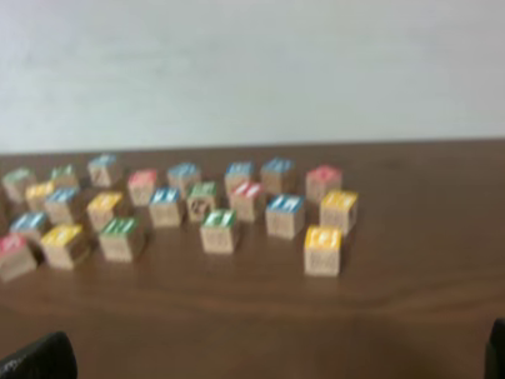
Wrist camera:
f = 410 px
In the image, the green block at <221, 218> is, relative to the wooden block at <324, 237>, on the left.
As viewed by the camera, the gripper fingers sit, relative to the blue-topped block at <285, 204>, on the left.
